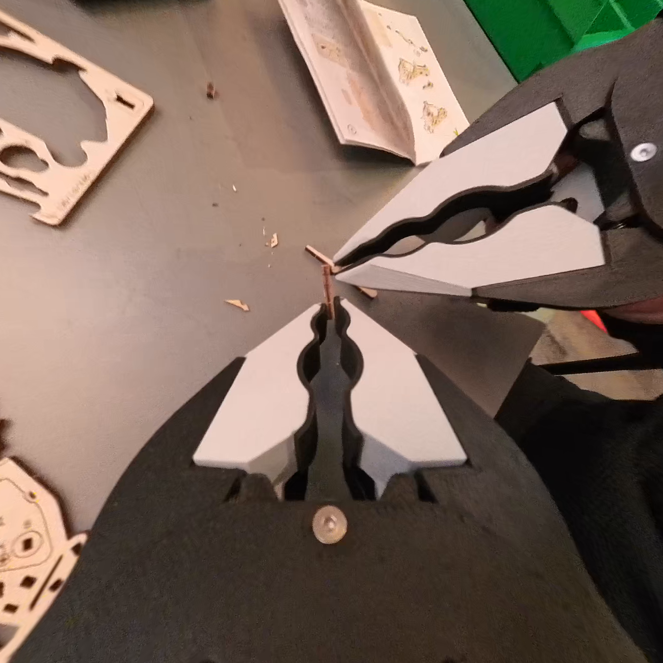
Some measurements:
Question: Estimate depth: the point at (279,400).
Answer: about 7.8 cm

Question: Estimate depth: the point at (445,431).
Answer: about 7.0 cm

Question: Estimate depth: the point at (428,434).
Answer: about 6.9 cm

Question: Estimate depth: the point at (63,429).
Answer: about 11.2 cm

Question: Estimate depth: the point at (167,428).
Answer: about 7.1 cm

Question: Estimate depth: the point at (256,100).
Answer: about 18.5 cm

